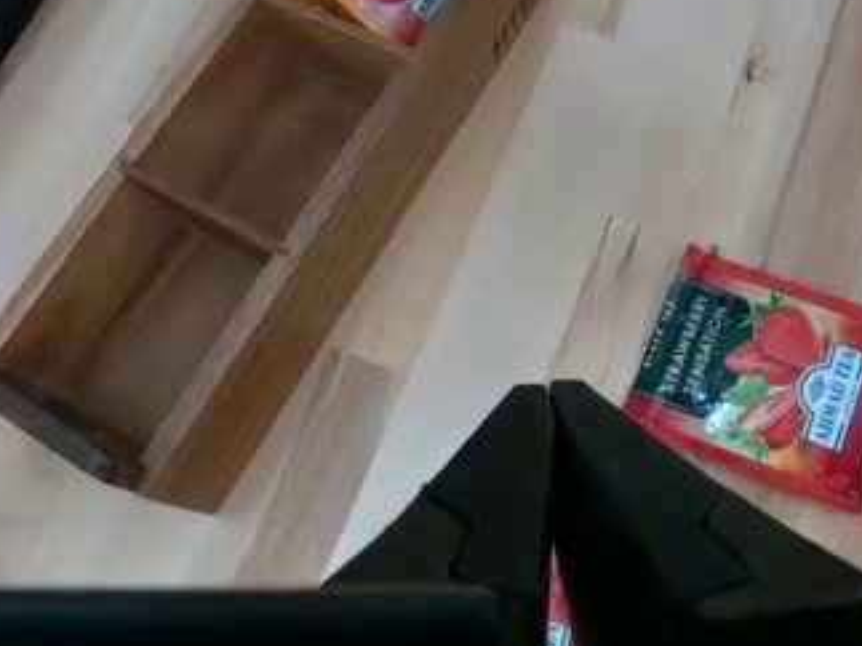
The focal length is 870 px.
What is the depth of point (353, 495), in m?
0.28
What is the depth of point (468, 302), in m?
0.30
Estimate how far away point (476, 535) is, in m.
0.07
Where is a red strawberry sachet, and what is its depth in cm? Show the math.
Location: (775, 359)
Edge pixels: (738, 468), (802, 287)
Size in pixels = √((802 - 738)² + (468 - 287)²) = 192 px
Actual size ≈ 6.3 cm
Depth = focal length × actual size / size in pixels = 870 × 6.3 / 192 = 28.5 cm
